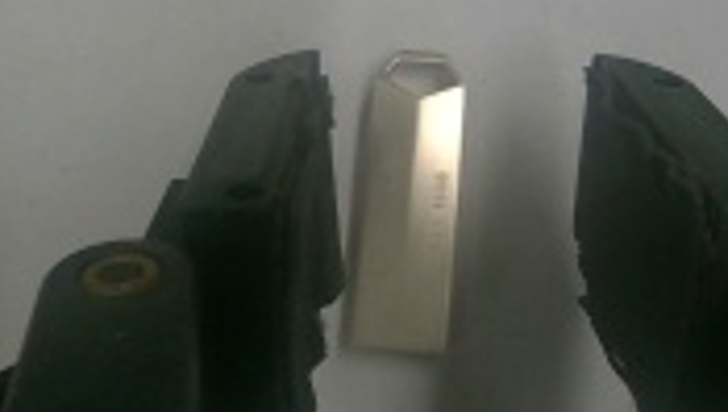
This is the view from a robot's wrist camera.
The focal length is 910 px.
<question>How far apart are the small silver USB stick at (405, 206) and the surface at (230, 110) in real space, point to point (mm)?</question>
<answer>36</answer>
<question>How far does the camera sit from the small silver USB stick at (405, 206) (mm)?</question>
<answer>119</answer>
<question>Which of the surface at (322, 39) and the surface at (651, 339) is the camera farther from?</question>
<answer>surface at (322, 39)</answer>
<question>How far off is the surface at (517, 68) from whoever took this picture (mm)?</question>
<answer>121</answer>
